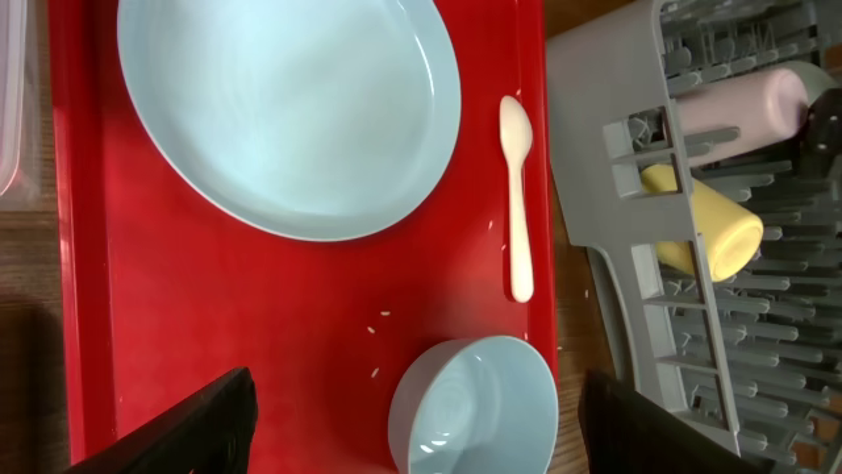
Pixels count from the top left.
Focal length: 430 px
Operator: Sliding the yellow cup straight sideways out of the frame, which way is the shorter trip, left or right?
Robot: right
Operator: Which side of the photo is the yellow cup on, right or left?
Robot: right
